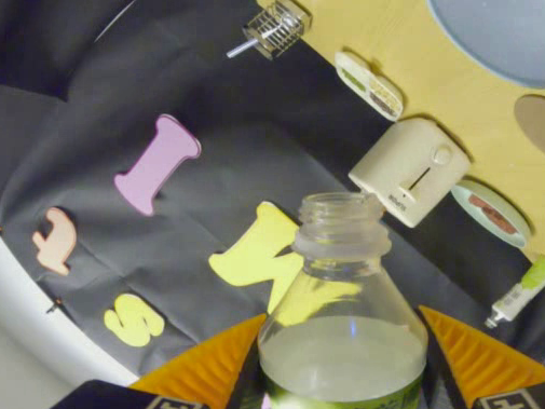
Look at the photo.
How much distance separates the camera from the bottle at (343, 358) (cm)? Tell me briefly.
From the viewpoint of this photo, the bottle at (343, 358) is 9.6 centimeters away.
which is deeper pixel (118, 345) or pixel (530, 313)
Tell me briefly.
Seen from the camera, of pixel (118, 345) and pixel (530, 313) the further one is pixel (118, 345).
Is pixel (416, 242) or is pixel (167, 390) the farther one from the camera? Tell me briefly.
Comparing pixel (167, 390) and pixel (416, 242), the more distant object is pixel (416, 242).
